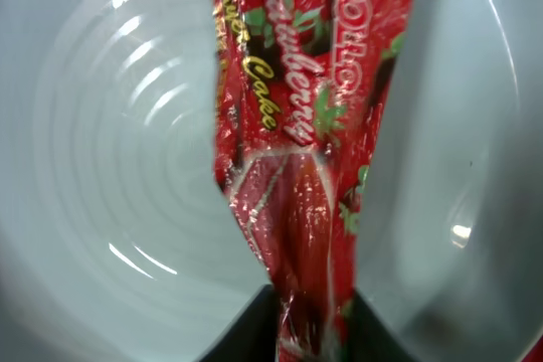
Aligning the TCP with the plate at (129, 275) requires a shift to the left.
